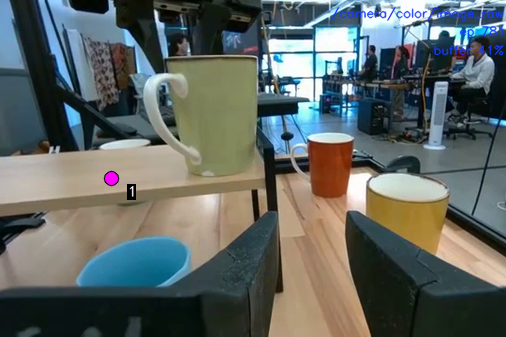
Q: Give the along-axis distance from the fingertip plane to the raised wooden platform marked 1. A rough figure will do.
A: 21 cm
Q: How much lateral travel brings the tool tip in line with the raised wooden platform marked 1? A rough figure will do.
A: left by 20 cm
